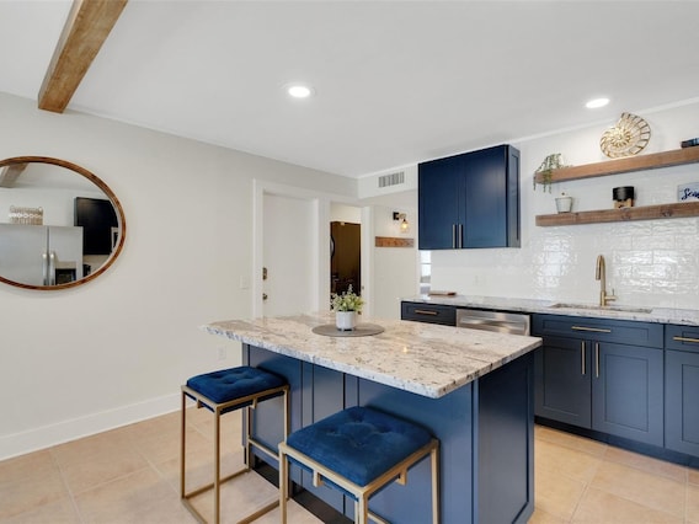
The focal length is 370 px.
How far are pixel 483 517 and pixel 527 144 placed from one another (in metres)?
3.10

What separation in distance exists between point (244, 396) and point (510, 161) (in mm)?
2930

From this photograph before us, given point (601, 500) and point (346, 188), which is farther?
point (346, 188)

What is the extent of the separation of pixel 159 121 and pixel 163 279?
132cm

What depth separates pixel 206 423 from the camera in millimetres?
3019

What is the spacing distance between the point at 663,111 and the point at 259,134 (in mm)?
3197

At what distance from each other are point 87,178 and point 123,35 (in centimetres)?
134

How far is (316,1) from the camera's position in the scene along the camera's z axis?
1.65 meters

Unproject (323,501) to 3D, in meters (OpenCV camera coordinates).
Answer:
(-0.14, 1.26, 1.95)

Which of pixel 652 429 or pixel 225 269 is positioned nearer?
pixel 652 429

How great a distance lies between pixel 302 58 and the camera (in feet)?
6.89

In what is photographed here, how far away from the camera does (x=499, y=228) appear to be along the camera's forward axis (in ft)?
11.0

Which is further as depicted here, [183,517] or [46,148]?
[46,148]

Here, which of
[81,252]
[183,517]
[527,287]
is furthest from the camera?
[527,287]

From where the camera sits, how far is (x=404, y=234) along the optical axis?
602 centimetres

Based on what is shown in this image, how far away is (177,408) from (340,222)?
3194mm

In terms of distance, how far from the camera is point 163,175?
10.7ft

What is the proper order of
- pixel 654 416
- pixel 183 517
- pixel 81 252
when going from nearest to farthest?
pixel 183 517 < pixel 654 416 < pixel 81 252

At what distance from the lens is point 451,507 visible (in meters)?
1.43

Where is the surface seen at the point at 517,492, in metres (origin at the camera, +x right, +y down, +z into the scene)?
(0.76, 1.05, 1.68)

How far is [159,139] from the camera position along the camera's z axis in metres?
3.23

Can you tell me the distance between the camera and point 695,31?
1857 mm

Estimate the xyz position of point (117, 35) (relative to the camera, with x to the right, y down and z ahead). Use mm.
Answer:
(-1182, -1159, 1909)
